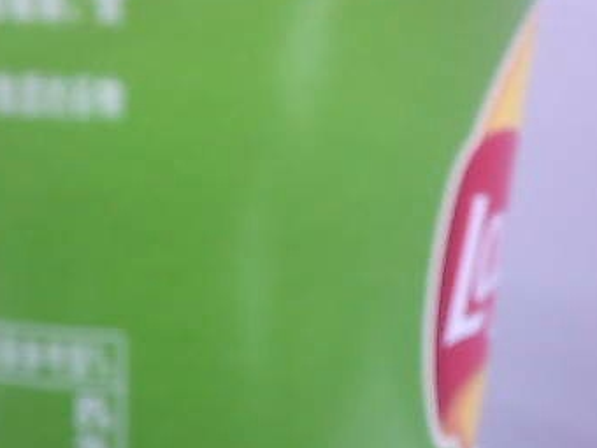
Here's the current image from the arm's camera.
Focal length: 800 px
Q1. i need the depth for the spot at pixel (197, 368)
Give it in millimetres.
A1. approx. 54 mm

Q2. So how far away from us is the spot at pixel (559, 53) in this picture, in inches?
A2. approx. 22.3 in

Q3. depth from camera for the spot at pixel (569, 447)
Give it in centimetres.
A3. approx. 67.1 cm

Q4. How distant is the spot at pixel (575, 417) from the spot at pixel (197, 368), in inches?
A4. approx. 26.2 in

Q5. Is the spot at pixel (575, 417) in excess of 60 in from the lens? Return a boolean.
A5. false

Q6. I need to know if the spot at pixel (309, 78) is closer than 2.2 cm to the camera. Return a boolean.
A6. false

